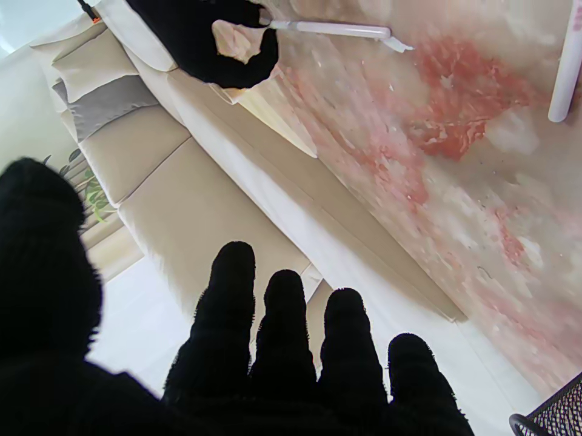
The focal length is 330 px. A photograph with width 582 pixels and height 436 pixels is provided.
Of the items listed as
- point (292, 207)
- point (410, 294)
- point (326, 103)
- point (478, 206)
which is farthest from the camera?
point (292, 207)

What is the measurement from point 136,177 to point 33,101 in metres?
0.43

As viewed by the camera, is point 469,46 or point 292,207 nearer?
point 469,46

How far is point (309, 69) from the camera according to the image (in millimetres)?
406

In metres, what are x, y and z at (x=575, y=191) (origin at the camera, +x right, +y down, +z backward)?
(0.165, -0.015, -0.203)

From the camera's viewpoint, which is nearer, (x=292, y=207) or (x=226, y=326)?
(x=226, y=326)

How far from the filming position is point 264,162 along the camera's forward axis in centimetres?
66.2

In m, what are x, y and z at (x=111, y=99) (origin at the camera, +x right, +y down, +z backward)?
(-0.440, -0.291, -0.781)

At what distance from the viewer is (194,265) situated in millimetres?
572

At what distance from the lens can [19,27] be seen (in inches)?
72.29

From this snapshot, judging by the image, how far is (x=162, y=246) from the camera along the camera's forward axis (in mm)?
591

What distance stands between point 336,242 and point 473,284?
21.8 centimetres

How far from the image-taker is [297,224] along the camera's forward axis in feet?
1.93

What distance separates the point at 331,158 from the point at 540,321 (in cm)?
35.0

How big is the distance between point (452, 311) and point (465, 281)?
4.52 inches

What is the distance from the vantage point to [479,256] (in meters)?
0.35

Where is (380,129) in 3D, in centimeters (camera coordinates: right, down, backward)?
(9.2, -9.2, -35.5)

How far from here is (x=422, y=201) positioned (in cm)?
37.8

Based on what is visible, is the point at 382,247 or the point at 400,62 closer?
the point at 400,62

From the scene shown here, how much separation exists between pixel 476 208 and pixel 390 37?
16.0cm

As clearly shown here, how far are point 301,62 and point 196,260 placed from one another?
0.36 metres

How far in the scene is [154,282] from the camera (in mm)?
564

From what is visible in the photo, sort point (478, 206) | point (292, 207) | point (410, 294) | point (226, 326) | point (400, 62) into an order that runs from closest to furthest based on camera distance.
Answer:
1. point (226, 326)
2. point (400, 62)
3. point (478, 206)
4. point (410, 294)
5. point (292, 207)
